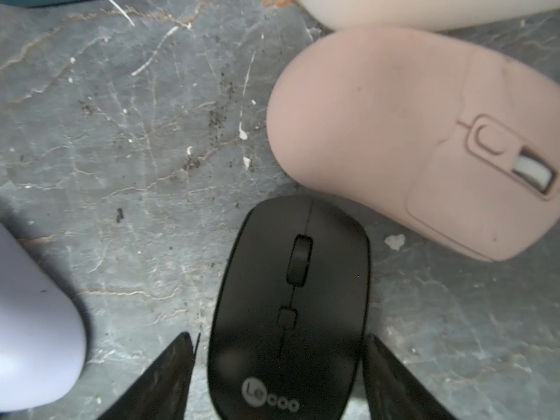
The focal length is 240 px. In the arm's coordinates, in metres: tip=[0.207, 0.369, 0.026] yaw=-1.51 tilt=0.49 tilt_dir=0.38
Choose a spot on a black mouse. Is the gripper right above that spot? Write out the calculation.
Black mouse: at (291, 307)
Going straight down, the gripper lands at: (281, 344)
Error right in the picture ≈ 0.005 m
Error up in the picture ≈ 0.018 m
Picture right, in the arm's axes = (cos(yaw), sin(yaw)) = (cos(-1.51), sin(-1.51)) = (0.061, -0.998)
Picture up, in the arm's axes = (-sin(yaw), cos(yaw)) = (0.998, 0.061)
Move = error right × picture right + error up × picture up = 0.005 × (0.061, -0.998) + 0.018 × (0.998, 0.061) = (0.018, -0.004) m
Target = tip + move = (0.207, 0.369) + (0.018, -0.004) = (0.225, 0.365) m
Distance to move = √(0.018² + (-0.004)²) = 0.018 m
Lined up (within 0.02 m)? 0.018 < 0.02, so yes
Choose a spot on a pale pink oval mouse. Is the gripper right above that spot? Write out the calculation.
Pale pink oval mouse: at (415, 124)
Going straight down, the gripper lands at: (281, 344)
Error right in the picture ≈ 0.043 m
Error up in the picture ≈ 0.075 m
Picture right, in the arm's axes = (cos(yaw), sin(yaw)) = (cos(-1.51), sin(-1.51)) = (0.061, -0.998)
Picture up, in the arm's axes = (-sin(yaw), cos(yaw)) = (0.998, 0.061)
Move = error right × picture right + error up × picture up = 0.043 × (0.061, -0.998) + 0.075 × (0.998, 0.061) = (0.077, -0.038) m
Target = tip + move = (0.207, 0.369) + (0.077, -0.038) = (0.284, 0.331) m
Distance to move = √(0.077² + (-0.038)²) = 0.086 m
Lined up (within 0.02 m)? 0.086 ≥ 0.02, so no
